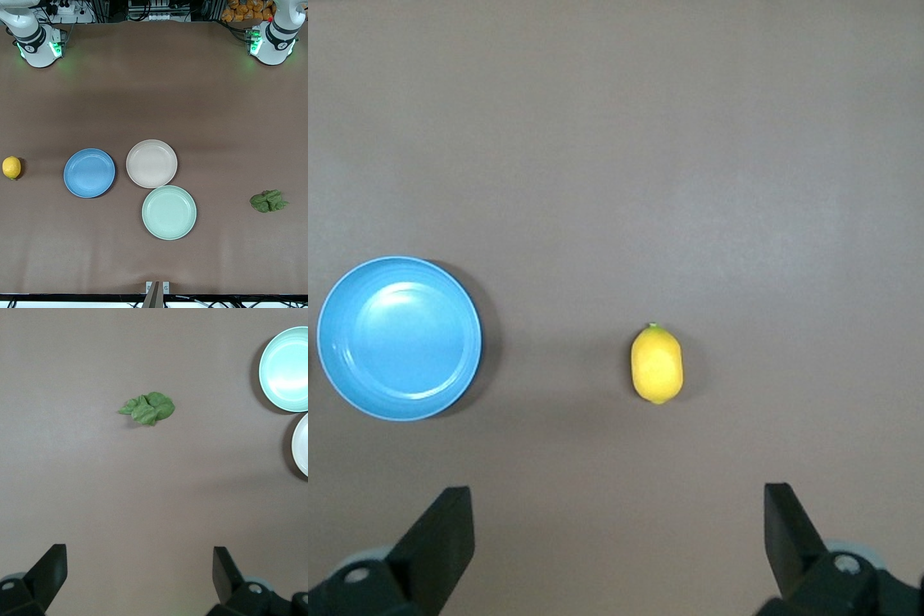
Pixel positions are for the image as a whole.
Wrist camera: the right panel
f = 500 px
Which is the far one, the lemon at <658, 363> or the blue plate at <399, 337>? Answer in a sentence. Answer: Of the two, the lemon at <658, 363> and the blue plate at <399, 337>, the farther is the blue plate.
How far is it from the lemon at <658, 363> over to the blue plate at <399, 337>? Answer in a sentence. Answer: distance from the lemon at <658, 363> to the blue plate at <399, 337> is roughly 323 mm
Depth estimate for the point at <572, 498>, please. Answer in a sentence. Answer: Relative to the camera, the point at <572, 498> sits at a depth of 626 mm.
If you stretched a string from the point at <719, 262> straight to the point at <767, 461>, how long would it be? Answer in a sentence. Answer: The distance from the point at <719, 262> to the point at <767, 461> is 252 mm.
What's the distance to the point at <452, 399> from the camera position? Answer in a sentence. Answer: The point at <452, 399> has a depth from the camera of 608 mm.
